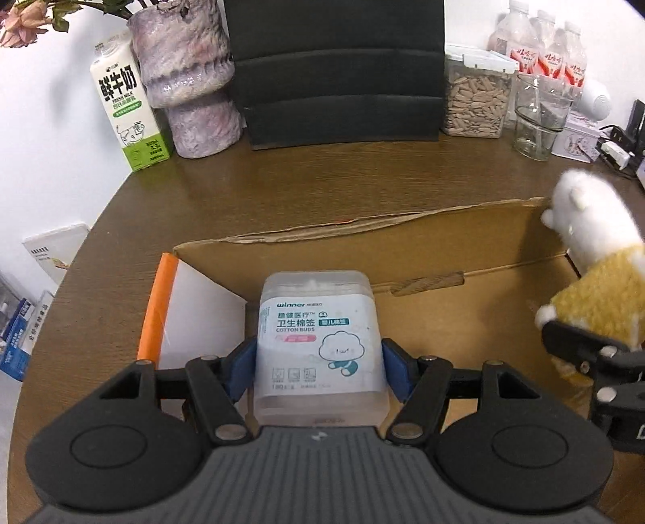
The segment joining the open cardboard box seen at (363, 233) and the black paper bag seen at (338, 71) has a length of 247 mm.
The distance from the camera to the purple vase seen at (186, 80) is 290 mm.
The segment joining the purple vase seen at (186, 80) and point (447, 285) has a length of 368 mm.
